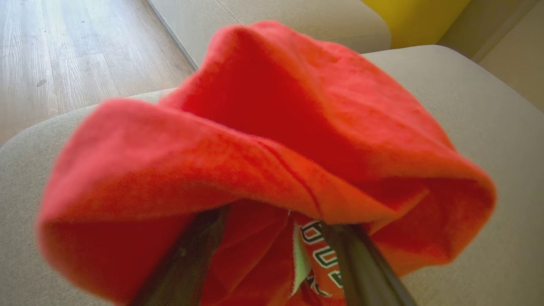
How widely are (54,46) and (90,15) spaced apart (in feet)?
0.888

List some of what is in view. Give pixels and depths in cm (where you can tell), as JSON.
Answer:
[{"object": "pale seat cushion", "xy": [476, 106], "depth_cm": 42.0}, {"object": "red clothing", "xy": [264, 140]}]

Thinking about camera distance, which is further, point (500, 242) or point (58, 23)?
point (58, 23)

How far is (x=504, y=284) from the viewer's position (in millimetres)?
202

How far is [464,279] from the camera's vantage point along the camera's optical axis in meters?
0.197

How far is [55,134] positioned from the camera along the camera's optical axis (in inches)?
8.56

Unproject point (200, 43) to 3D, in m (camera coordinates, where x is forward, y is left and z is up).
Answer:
(0.606, 0.206, 0.318)

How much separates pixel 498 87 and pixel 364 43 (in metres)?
0.359

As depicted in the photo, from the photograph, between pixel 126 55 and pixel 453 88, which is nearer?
pixel 453 88

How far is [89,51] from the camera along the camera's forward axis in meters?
0.796

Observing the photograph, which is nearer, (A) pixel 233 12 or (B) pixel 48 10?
(A) pixel 233 12

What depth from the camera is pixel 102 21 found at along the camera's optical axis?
0.920m

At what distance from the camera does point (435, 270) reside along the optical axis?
0.640ft

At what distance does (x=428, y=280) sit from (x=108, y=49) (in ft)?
3.785

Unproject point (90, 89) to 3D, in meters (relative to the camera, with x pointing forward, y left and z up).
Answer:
(0.697, 0.617, 0.215)

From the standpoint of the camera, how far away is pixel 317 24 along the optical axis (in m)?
0.513

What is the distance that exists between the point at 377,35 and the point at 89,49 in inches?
41.36

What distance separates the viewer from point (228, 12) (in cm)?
49.1
